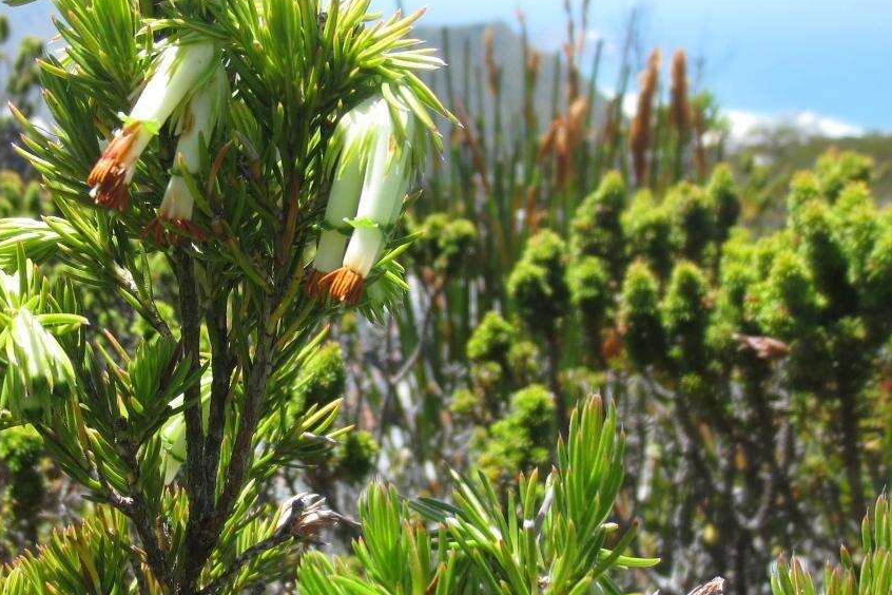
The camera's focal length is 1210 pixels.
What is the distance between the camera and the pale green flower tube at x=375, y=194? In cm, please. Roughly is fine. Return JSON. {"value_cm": 16}
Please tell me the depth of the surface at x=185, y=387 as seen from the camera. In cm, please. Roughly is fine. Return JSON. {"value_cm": 17}
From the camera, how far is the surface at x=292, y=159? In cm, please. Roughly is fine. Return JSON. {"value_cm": 17}
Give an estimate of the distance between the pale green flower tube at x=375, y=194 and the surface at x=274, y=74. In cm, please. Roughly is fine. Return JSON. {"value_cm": 2}
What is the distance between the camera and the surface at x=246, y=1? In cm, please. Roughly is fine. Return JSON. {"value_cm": 17}
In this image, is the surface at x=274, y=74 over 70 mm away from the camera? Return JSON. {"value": true}
